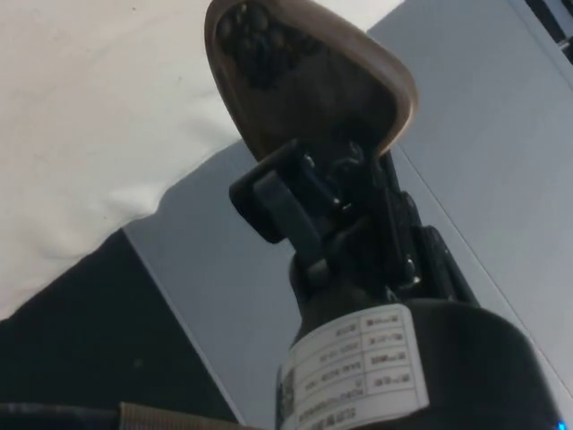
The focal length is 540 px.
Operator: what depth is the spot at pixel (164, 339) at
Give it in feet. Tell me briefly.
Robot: 5.1 feet.
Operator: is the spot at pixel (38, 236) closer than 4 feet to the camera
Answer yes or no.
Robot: yes
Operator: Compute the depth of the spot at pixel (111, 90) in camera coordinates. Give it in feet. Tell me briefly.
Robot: The camera is 1.7 feet from the spot at pixel (111, 90).
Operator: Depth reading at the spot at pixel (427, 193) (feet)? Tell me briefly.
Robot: 4.3 feet or so.
